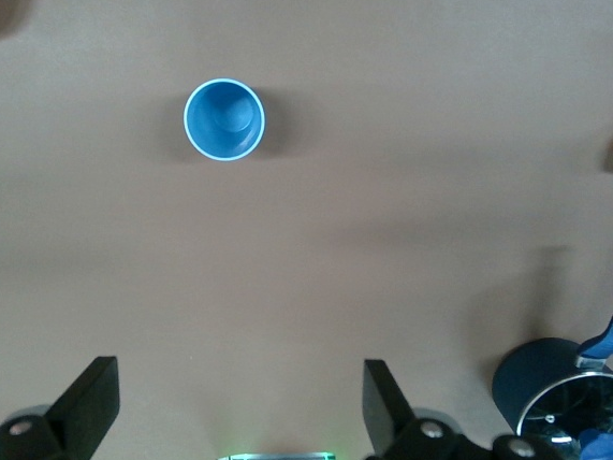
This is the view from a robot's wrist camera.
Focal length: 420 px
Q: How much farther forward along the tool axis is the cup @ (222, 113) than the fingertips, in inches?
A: 14.0 in
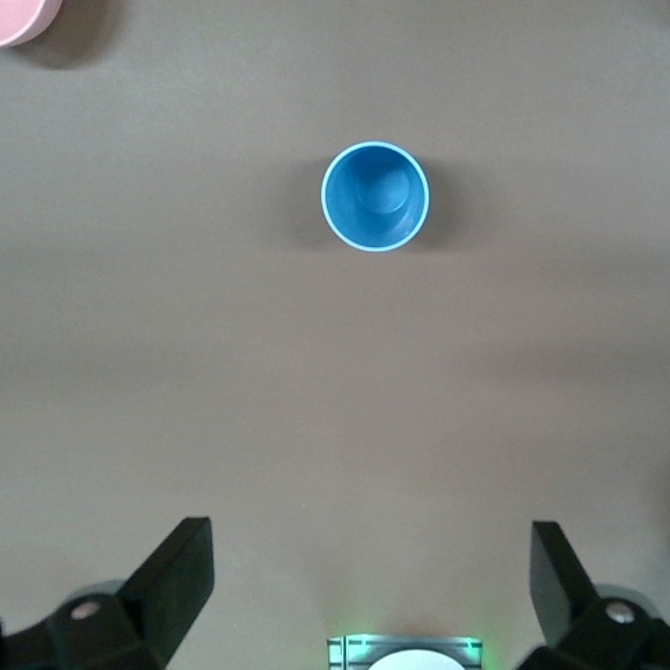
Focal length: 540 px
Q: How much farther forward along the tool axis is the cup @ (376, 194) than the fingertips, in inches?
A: 13.6 in
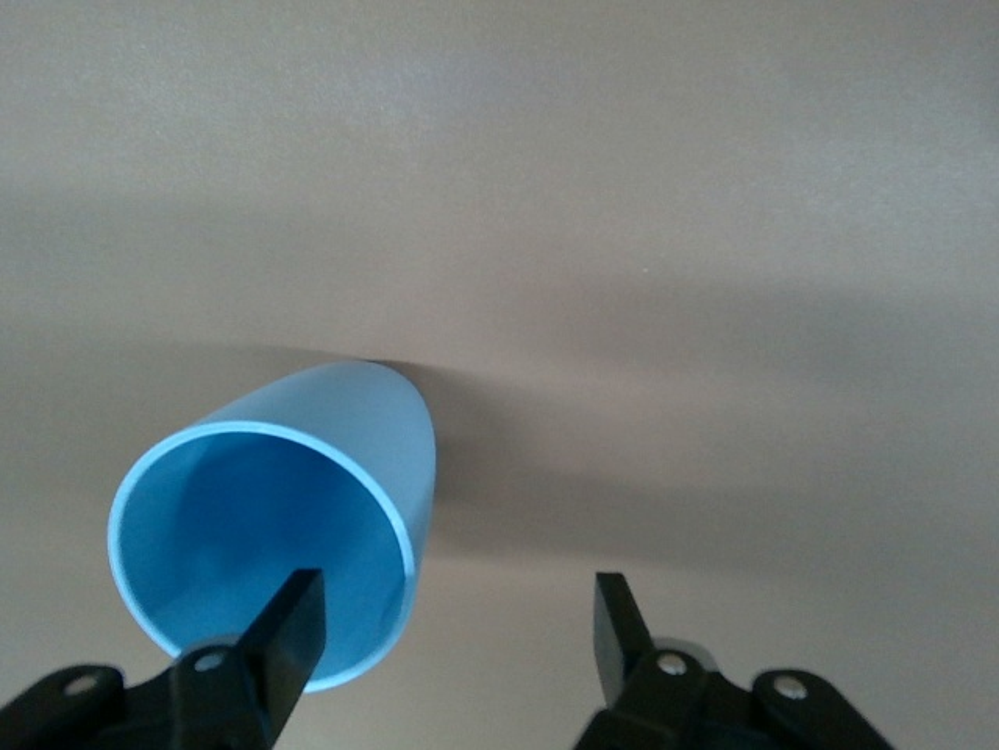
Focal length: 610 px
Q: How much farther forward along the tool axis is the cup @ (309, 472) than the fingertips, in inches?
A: 3.1 in
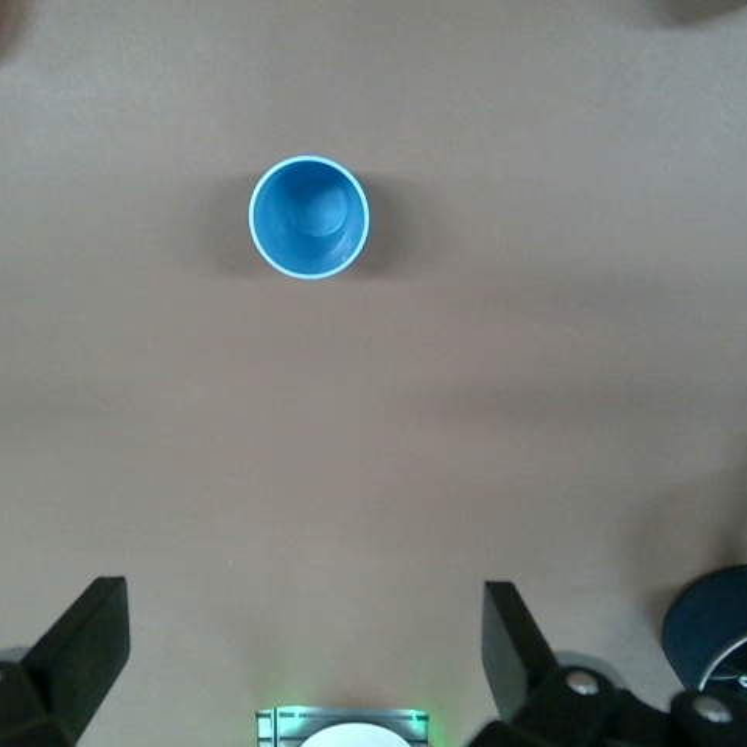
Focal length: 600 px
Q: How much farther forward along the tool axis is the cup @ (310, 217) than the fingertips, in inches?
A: 13.6 in
